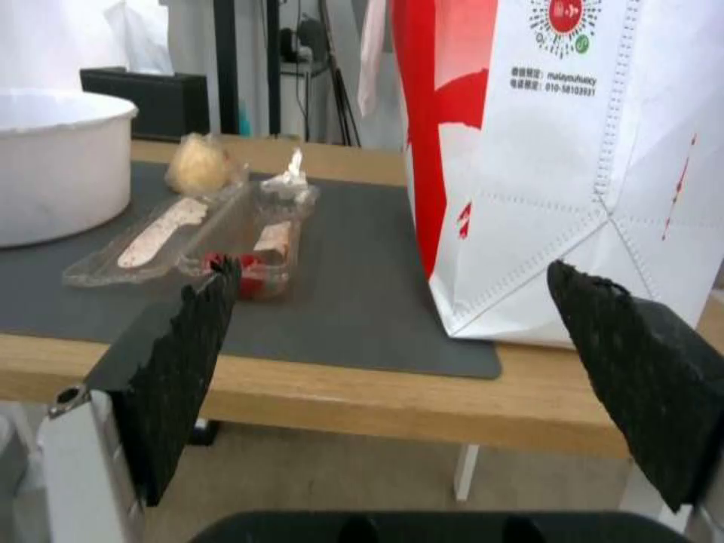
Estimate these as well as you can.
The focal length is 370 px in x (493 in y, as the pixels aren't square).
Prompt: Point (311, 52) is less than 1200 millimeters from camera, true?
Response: no

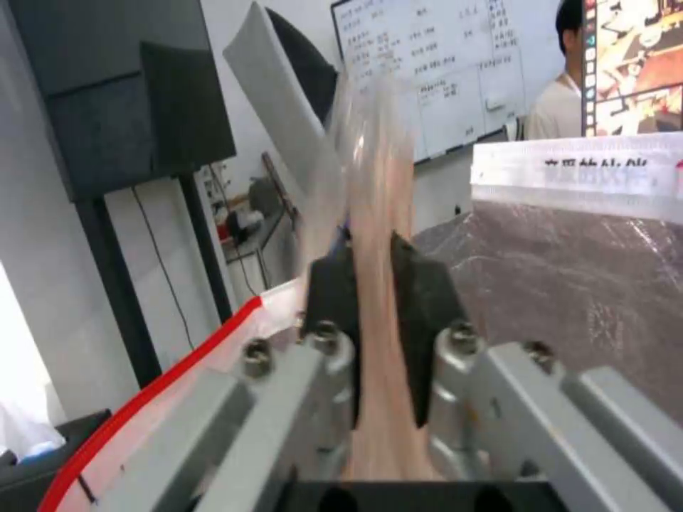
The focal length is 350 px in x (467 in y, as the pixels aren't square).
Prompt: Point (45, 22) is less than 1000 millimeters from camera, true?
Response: yes

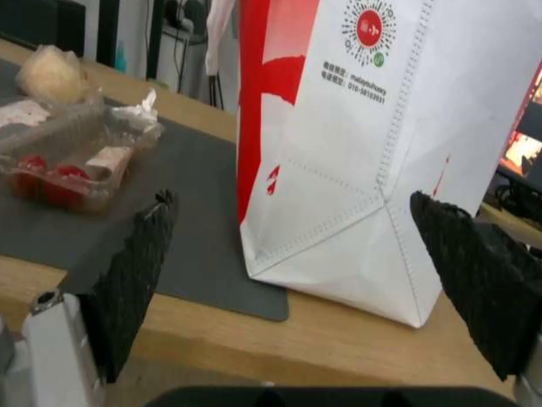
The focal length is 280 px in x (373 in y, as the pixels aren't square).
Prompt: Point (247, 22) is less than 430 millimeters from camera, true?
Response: yes

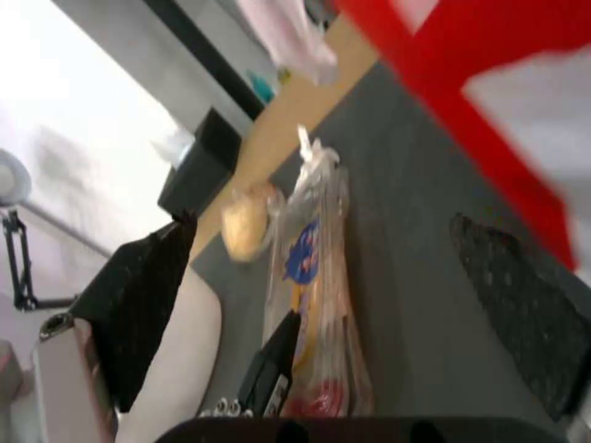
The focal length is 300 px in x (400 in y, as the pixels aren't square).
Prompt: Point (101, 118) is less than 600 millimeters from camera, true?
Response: no

